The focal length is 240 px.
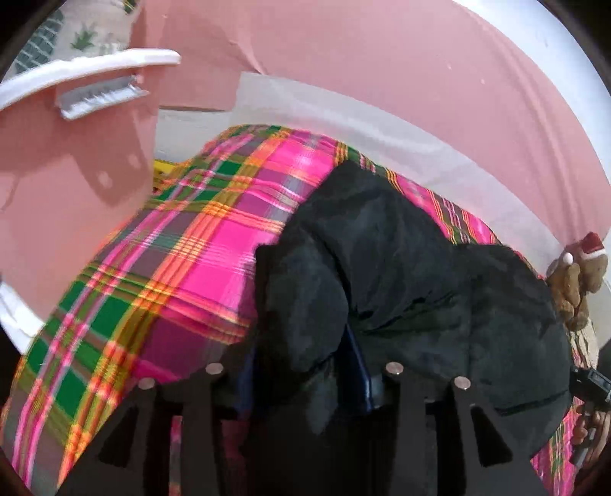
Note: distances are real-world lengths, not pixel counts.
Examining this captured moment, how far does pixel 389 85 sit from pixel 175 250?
0.594 meters

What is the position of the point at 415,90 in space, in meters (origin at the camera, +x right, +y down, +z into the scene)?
(0.285, -0.433, 0.422)

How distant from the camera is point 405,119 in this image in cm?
48.3

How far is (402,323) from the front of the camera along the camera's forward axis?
0.160 m

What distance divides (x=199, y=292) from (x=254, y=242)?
0.081 m

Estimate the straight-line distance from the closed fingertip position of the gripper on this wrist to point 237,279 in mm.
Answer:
89

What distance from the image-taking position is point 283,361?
9.3 centimetres

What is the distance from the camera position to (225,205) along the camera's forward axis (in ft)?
0.865

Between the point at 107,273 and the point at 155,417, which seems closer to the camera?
the point at 155,417

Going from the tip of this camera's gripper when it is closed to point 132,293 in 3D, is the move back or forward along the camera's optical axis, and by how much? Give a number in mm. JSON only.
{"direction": "forward", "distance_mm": 29}

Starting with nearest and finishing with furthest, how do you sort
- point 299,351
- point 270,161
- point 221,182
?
point 299,351
point 221,182
point 270,161

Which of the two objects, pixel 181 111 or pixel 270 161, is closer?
pixel 270 161

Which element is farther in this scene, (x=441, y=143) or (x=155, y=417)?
(x=441, y=143)

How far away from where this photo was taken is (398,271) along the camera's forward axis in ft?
0.475

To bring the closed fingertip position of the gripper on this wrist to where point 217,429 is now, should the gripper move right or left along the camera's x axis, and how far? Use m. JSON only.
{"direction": "left", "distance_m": 0.024}

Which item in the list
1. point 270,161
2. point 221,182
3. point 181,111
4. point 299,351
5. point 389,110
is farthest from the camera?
point 181,111

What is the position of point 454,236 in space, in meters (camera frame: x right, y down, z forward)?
(0.336, -0.056, 0.439)

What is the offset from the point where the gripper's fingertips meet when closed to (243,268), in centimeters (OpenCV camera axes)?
(-5.3, -2.9, 7.7)

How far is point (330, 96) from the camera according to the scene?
1.592 ft

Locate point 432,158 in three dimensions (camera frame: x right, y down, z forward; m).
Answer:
(0.358, -0.286, 0.531)

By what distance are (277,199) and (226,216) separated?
78mm

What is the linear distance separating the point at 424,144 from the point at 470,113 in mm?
177

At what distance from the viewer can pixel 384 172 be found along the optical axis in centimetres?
52.0

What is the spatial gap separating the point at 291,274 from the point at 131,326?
135mm

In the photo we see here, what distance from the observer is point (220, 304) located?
176 mm

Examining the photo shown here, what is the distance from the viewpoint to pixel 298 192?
0.325 meters

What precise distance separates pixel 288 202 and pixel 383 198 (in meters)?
0.169
